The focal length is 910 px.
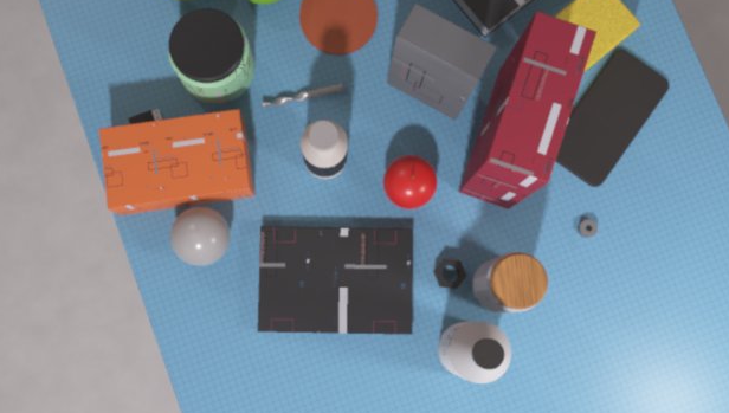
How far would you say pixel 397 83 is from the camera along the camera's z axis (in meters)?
1.068

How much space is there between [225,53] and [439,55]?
0.240m

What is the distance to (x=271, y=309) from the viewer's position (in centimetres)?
103.7

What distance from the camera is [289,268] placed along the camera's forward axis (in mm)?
1044

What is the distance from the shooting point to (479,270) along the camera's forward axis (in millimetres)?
1031

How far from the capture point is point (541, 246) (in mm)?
1071

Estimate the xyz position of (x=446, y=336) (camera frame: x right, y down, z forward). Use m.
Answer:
(0.090, 0.142, 0.999)

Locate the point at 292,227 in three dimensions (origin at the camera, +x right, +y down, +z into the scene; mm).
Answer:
(-83, 25, 1050)

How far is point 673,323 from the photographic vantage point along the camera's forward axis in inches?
41.91

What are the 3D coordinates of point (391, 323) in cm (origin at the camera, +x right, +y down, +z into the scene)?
(3.0, 13.3, 103.9)

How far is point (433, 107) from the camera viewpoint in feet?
3.545

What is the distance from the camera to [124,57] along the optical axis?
1.086 metres

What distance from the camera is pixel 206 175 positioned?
100.9cm
